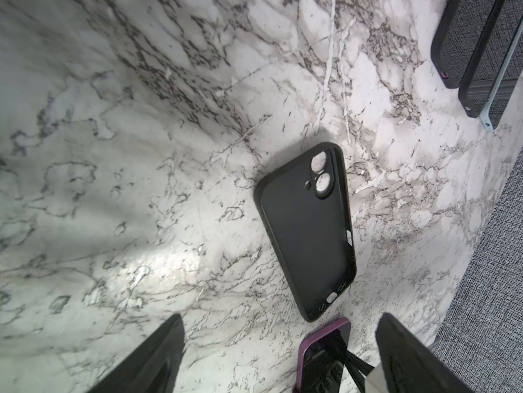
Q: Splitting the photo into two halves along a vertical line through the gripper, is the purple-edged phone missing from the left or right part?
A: left
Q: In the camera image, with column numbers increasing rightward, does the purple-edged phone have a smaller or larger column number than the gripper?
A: larger
